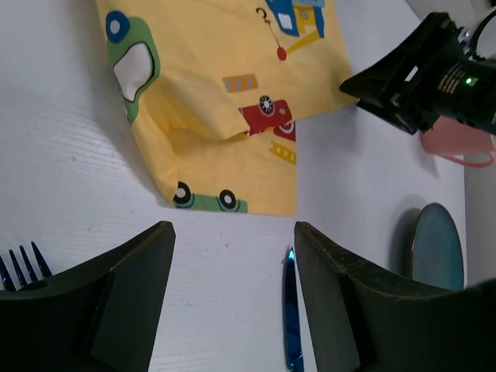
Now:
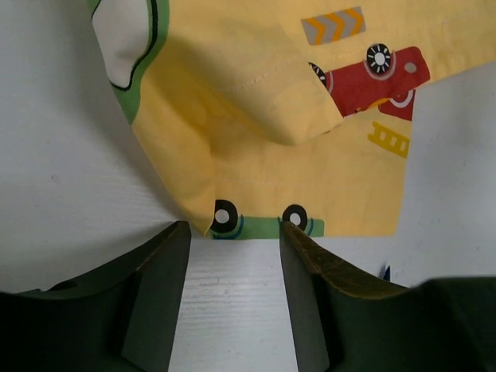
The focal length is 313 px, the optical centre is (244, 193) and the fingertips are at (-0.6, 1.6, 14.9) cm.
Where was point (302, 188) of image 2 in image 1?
[230, 179]
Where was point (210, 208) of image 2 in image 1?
[174, 184]
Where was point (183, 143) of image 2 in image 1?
[159, 140]
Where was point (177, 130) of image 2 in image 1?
[155, 132]
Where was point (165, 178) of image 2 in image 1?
[149, 161]
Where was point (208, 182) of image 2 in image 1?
[173, 167]
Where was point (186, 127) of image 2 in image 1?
[160, 132]
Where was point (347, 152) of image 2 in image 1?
[257, 158]
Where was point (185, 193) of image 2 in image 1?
[159, 170]
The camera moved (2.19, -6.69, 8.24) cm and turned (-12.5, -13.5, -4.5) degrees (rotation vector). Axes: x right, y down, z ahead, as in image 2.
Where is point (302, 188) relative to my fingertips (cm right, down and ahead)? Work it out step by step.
Match in image 1: (230, 179)
Lens distortion: small
Corrected for the turn = (230, 179) rotated by (12.5, 13.5, 4.5) degrees = (310, 109)
Disparity in y = 109 - 188 = -79 px
Pixels from centre = 109 - 193 = -84 px
Depth = (focal length · move down - pixels from centre · move ahead) / disparity = (313 · (-6.69) - (-84) · 8.24) / (-79) = (-2093.97 - (-692.16)) / (-79) = -1401.81 / (-79) = 17.7 cm
Right of the camera = (x - centre x) · depth / focal length = (302 - 244) · 17.7 / 313 = 3.3 cm
Down from the camera = (y - centre y) · depth / focal length = (188 - 193) · 17.7 / 313 = -0.3 cm
Offset = (right, down, depth) - fingertips = (3.3, -0.3, 17.7) - (-0.6, 1.6, 14.9) = (3.9, -1.9, 2.8) cm
Between the fingers? no
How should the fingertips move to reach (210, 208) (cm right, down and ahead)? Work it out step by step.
Match in image 1: (174, 184)
Lens distortion: small
Corrected for the turn = (174, 184) rotated by (12.5, 13.5, 4.5) degrees = (252, 112)
Disparity in y = 112 - 208 = -96 px
Pixels from centre = 112 - 193 = -81 px
Depth = (focal length · move down - pixels from centre · move ahead) / disparity = (313 · (-6.69) - (-81) · 8.24) / (-96) = (-2093.97 - (-667.44)) / (-96) = -1426.53 / (-96) = 14.9 cm
Right of the camera = (x - centre x) · depth / focal length = (210 - 244) · 14.9 / 313 = -1.6 cm
Down from the camera = (y - centre y) · depth / focal length = (208 - 193) · 14.9 / 313 = 0.7 cm
Offset = (right, down, depth) - fingertips = (-1.6, 0.7, 14.9) - (-0.6, 1.6, 14.9) = (-1.0, -0.9, 0.0) cm
Between the fingers? maybe
